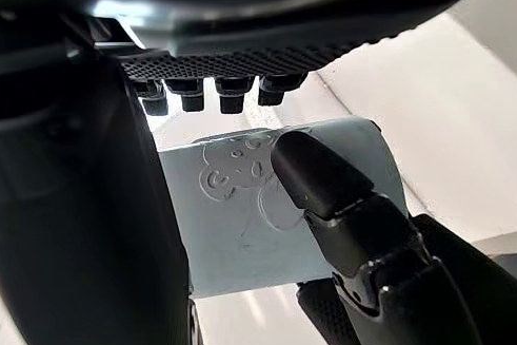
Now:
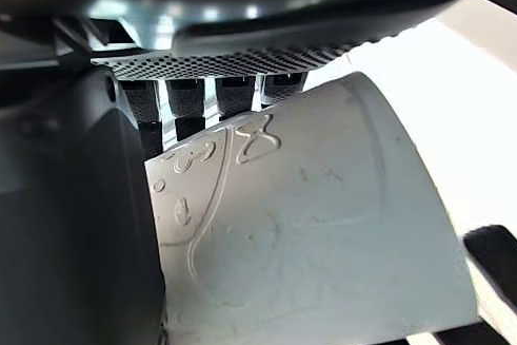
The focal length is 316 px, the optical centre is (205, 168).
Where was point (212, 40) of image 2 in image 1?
on the gripper
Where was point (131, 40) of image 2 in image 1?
on the gripper
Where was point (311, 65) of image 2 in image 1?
on the gripper
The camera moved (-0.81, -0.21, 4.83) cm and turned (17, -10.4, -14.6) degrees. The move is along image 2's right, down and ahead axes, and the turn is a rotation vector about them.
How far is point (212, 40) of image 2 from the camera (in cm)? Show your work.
Match in image 1: it moves with the camera, so can't triangulate
Depth by eye ≈ 5.8 cm
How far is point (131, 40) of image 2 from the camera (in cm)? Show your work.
Match in image 1: it moves with the camera, so can't triangulate
Depth by eye ≈ 6.5 cm
